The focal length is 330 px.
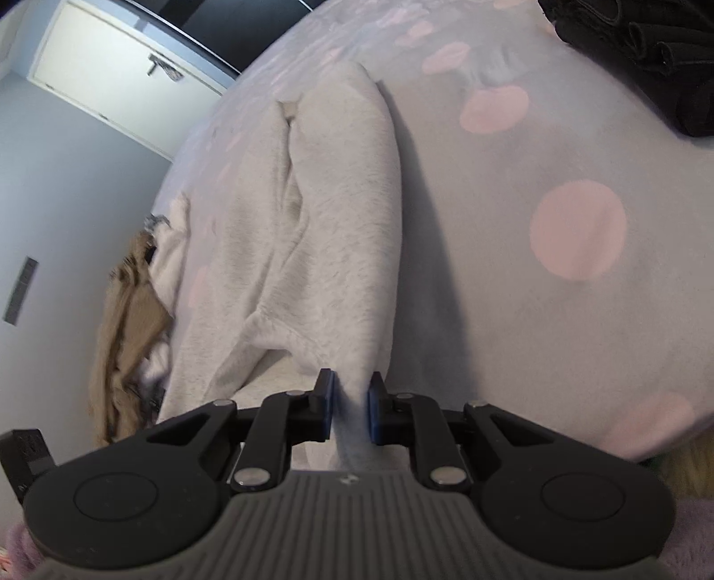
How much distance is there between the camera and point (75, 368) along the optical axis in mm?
1325

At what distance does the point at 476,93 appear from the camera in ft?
0.894

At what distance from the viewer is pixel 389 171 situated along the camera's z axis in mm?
208

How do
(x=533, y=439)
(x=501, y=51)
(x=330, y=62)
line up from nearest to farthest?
(x=533, y=439) < (x=501, y=51) < (x=330, y=62)

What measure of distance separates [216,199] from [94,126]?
254.3 cm

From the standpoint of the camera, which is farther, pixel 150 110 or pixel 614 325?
pixel 150 110

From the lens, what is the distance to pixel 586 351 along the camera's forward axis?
0.152 m

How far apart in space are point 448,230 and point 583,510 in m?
0.224

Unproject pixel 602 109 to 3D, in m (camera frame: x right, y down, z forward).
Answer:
(0.202, -0.154, 0.179)

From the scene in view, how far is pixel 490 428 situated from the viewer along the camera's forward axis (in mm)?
72

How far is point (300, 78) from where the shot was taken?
2.085 ft

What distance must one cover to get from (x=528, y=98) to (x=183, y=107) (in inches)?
109.59

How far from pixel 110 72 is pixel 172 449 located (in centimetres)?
303.9

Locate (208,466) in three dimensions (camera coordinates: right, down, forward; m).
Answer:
(-0.031, 0.036, 0.061)

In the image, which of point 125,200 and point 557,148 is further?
point 125,200

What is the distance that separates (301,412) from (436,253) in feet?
0.598

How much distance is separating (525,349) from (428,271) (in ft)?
0.308

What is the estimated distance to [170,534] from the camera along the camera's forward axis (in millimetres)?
38

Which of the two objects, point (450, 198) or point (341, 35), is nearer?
point (450, 198)

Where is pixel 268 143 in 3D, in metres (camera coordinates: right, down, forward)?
(-0.108, -0.203, 0.395)

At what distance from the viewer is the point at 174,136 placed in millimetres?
2334

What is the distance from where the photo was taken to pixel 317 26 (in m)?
0.844

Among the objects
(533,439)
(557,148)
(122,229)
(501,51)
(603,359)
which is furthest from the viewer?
(122,229)
